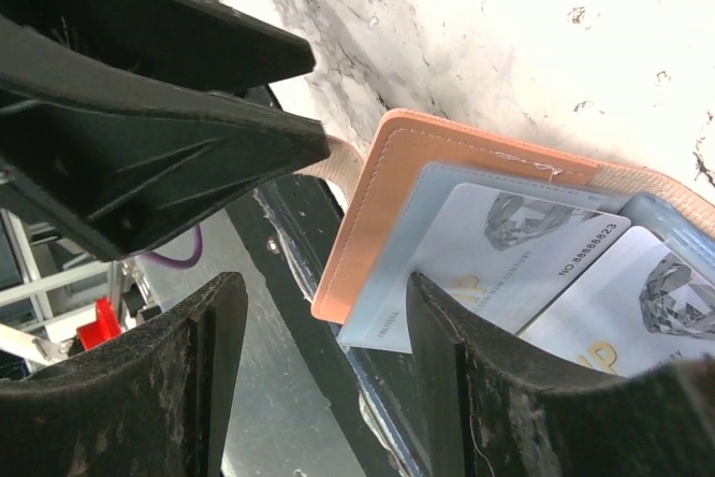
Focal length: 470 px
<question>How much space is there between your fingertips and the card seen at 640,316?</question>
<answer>The fingertips are 3.6 inches from the card seen at 640,316.</answer>
